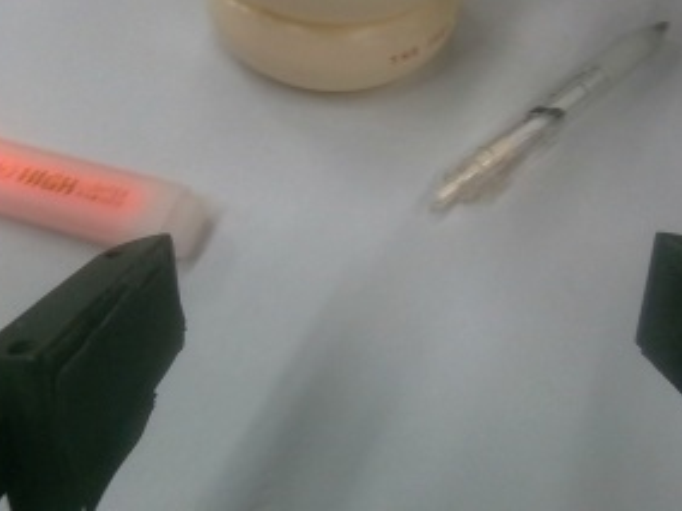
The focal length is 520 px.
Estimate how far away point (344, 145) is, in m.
0.20
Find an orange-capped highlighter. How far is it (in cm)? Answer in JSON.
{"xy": [104, 205], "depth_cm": 16.1}
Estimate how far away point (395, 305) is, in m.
0.17
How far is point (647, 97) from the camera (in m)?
0.22
